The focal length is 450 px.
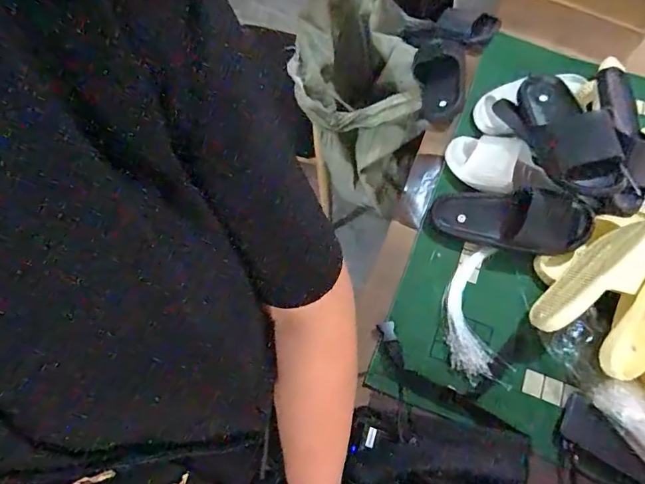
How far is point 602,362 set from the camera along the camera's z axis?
2.250 ft

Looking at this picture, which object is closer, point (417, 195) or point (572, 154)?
point (572, 154)

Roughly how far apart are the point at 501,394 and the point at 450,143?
1.574 feet

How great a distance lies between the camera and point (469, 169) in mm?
867

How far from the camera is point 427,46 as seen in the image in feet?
3.51

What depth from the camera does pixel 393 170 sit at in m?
1.10

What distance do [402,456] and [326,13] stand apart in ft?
3.27

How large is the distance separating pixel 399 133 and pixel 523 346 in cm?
56.1

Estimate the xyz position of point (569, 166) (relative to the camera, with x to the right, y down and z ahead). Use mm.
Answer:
(420, -128, 767)

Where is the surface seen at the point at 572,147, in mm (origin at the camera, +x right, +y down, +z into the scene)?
(430, -163, 775)

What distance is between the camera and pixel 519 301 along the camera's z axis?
0.79 metres

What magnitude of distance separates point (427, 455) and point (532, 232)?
0.41 meters

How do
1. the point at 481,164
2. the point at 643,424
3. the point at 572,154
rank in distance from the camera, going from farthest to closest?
the point at 481,164
the point at 572,154
the point at 643,424

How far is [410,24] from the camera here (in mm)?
1151

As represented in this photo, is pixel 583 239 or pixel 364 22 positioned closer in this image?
pixel 583 239

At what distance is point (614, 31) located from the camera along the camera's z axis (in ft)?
4.09

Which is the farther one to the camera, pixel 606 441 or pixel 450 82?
pixel 450 82

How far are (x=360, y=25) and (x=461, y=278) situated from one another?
27.91 inches

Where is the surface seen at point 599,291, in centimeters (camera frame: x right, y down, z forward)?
(42.7, 7.6, 69.5)

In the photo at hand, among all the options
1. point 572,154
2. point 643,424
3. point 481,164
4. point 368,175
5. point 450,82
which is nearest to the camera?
point 643,424

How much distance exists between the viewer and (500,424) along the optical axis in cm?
68.8

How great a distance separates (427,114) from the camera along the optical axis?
1011 millimetres

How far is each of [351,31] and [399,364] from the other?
85.0cm
